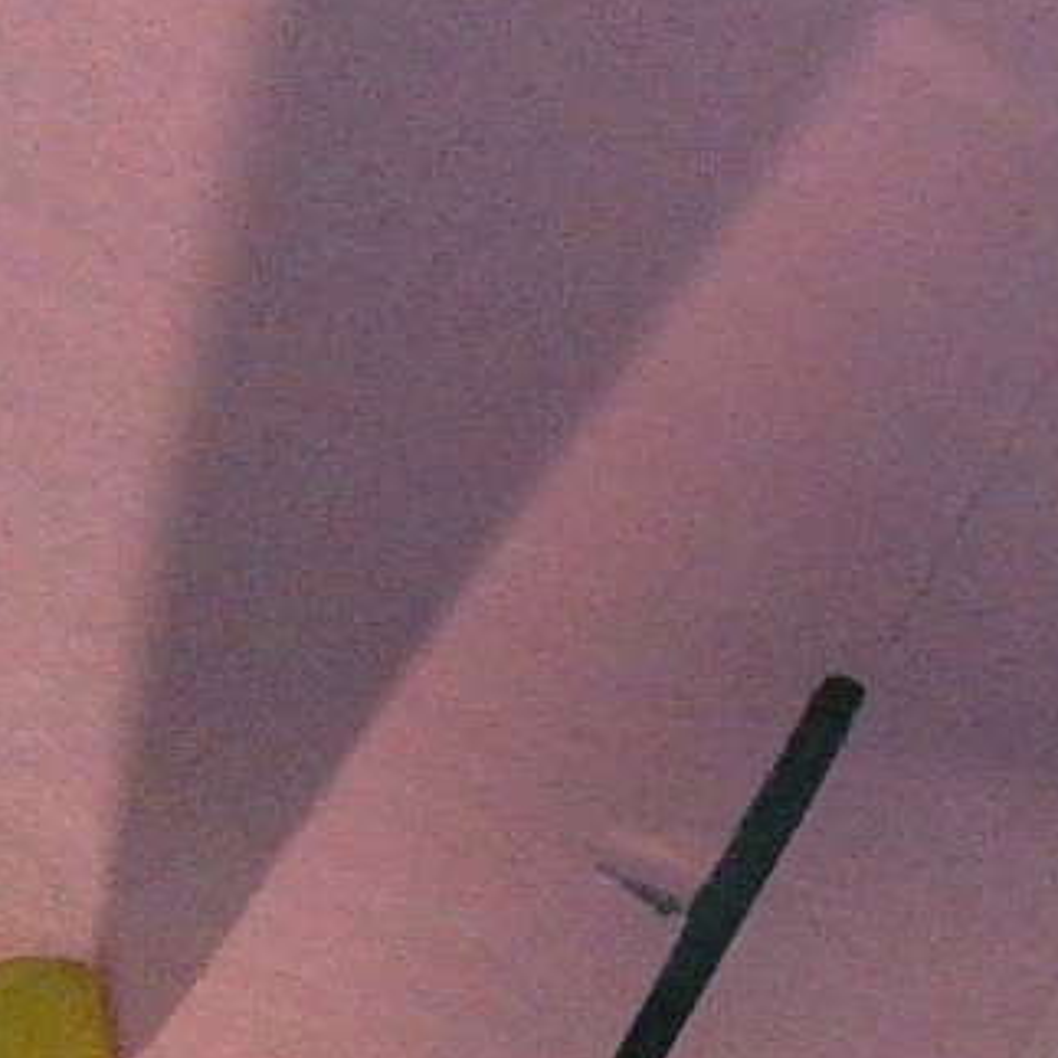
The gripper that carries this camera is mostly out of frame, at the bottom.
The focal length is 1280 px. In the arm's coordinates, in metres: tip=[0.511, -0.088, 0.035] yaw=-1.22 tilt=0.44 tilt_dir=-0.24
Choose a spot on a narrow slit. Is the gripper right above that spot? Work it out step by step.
Narrow slit: at (725, 899)
Going straight down, the gripper lands at: (695, 956)
Error right in the image ≈ 0.003 m
Error up in the image ≈ 0.004 m
Image right, in the arm's axes = (cos(yaw), sin(yaw)) = (cos(-1.22), sin(-1.22)) = (0.344, -0.939)
Image up, in the arm's axes = (-sin(yaw), cos(yaw)) = (0.939, 0.344)
Move = error right * image right + error up * image up = 0.003 * (0.344, -0.939) + 0.004 * (0.939, 0.344) = (0.005, -0.001) m
Target = tip + move = (0.511, -0.088) + (0.005, -0.001) = (0.516, -0.089) m
Length of the move = sqrt(0.005^2 + (-0.001)^2) = 0.005 m
Lined up (within 0.02 m)? 0.005 < 0.02, so yes
